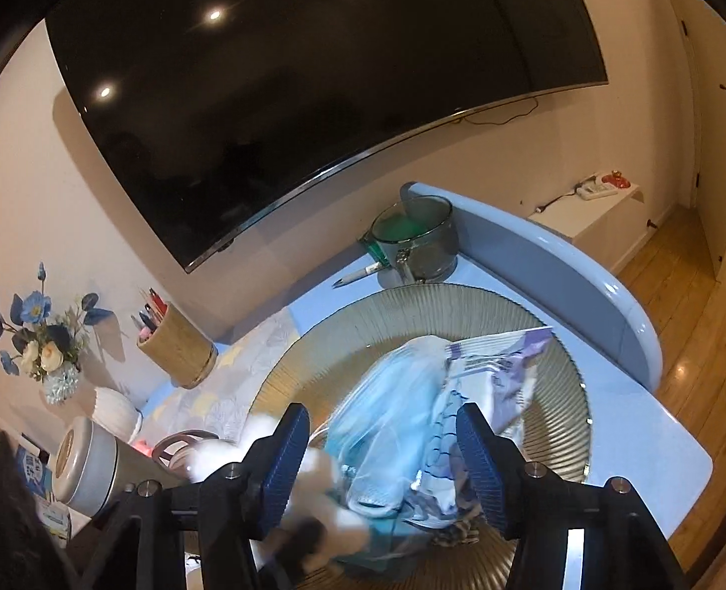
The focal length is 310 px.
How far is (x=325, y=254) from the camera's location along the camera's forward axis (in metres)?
0.533

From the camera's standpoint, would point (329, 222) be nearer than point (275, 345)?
No

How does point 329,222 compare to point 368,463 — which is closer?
point 368,463

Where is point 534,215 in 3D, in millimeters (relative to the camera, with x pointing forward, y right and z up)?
(664, 421, 209)

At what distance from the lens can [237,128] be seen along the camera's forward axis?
0.298 metres

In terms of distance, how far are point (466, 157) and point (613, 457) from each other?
1.790ft

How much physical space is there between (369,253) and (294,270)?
133 mm

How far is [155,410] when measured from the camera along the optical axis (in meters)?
0.436

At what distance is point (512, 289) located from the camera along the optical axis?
324 mm

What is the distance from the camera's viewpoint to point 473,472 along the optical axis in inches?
3.35

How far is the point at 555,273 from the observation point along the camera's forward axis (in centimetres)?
24.5

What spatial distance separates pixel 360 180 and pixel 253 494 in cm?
49.1

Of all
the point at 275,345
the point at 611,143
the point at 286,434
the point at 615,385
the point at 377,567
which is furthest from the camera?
the point at 611,143

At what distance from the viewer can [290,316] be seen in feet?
1.478

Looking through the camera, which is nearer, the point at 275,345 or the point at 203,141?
the point at 203,141

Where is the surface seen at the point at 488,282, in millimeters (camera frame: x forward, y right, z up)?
(347, 149, 18)

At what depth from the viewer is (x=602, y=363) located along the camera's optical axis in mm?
212

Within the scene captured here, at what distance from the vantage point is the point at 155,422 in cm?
40.8

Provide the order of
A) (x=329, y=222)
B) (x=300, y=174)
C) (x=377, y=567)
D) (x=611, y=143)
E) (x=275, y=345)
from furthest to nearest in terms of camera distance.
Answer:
(x=611, y=143) > (x=329, y=222) > (x=275, y=345) > (x=300, y=174) > (x=377, y=567)

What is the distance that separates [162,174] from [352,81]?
25.0 centimetres

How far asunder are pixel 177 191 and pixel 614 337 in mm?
475

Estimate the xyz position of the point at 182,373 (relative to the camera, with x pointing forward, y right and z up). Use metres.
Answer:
(0.418, -0.291, -0.116)

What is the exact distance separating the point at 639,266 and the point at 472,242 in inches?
51.75
